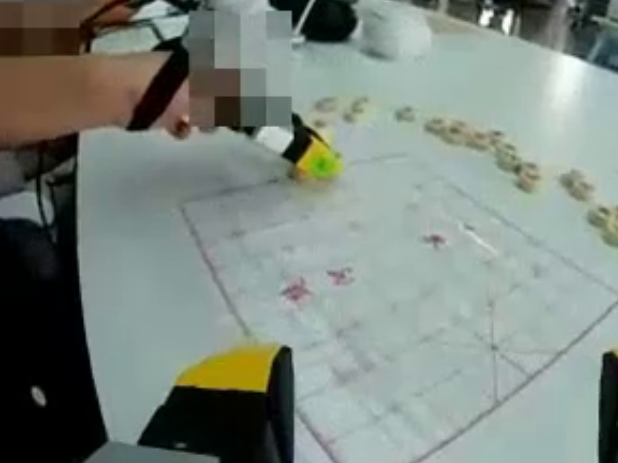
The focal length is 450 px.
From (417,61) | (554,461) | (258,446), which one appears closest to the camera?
(258,446)

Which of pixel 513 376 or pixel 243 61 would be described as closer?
pixel 513 376

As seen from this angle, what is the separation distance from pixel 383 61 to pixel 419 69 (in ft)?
0.248

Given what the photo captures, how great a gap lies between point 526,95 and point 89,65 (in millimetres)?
681

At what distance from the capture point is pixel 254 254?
33.8 cm

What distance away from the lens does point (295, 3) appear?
83.9 centimetres

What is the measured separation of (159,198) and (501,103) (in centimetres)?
52.4

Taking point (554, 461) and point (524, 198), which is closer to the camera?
point (554, 461)

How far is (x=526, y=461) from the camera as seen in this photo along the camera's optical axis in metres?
0.193

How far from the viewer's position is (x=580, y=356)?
24.5 centimetres

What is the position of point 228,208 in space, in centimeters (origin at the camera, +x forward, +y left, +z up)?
(38.4, 6.9, 1.7)

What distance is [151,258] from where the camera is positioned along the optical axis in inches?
12.90

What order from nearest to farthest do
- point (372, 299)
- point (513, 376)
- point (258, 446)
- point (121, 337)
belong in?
1. point (258, 446)
2. point (513, 376)
3. point (121, 337)
4. point (372, 299)

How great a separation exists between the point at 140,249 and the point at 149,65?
0.450 feet

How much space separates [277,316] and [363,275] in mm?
71

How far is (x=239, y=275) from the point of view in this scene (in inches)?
12.52

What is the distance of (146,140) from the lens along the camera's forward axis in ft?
1.583

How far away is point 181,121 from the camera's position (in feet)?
1.141

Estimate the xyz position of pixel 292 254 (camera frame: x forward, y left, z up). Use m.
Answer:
(0.338, 0.012, -0.017)

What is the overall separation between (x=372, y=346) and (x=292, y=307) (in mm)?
58

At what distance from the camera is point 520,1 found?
420.6cm

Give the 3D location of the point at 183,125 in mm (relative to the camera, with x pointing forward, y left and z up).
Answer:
(353, 105, 80)

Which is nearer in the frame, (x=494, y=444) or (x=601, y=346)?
(x=494, y=444)
